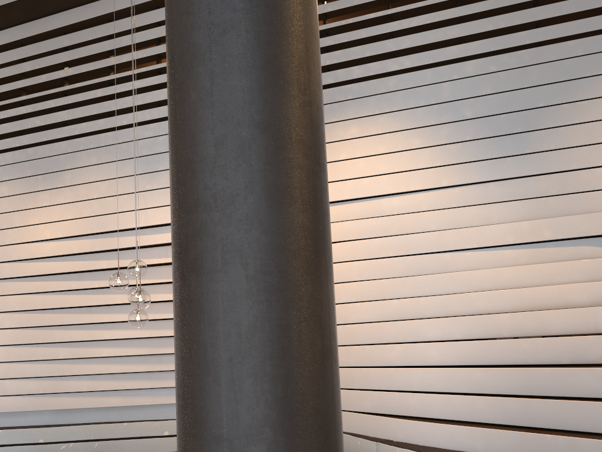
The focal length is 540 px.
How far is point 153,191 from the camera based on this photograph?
5397 mm

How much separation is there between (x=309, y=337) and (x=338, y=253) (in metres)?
3.64

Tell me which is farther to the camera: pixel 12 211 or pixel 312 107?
pixel 12 211

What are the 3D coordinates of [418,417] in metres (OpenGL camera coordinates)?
(0.87, -1.41, -3.89)

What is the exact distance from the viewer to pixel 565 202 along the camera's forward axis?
4258mm

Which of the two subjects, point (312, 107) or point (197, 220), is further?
point (312, 107)

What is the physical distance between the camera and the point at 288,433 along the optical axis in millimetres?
1031

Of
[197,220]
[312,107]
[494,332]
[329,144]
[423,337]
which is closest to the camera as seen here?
[197,220]

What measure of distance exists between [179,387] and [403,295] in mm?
3472

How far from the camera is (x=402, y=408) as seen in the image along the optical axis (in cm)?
392

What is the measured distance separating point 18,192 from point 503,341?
16.8 ft

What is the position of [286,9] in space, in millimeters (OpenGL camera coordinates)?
(-31, 472, -1248)

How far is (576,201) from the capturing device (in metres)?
4.23

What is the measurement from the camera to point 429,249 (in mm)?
4466

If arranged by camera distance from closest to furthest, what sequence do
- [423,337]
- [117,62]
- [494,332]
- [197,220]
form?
[197,220]
[494,332]
[423,337]
[117,62]

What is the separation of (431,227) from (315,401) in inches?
142

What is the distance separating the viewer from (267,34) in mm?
1209

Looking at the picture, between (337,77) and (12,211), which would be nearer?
(337,77)

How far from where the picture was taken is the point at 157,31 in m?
5.82

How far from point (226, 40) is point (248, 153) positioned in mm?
252

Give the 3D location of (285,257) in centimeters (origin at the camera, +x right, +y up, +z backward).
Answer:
(-3, -7, -111)

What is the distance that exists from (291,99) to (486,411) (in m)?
2.92

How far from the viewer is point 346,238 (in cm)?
472
